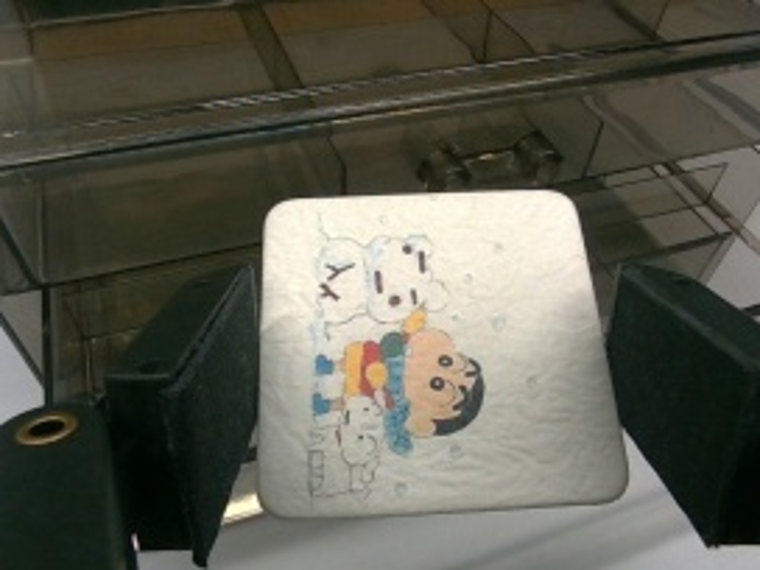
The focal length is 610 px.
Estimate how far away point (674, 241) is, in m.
0.208
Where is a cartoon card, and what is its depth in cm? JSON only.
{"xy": [437, 412], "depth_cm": 9.5}
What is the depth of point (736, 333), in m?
0.077
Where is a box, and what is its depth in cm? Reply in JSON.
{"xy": [294, 104], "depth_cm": 12.9}
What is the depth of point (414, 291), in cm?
10.2
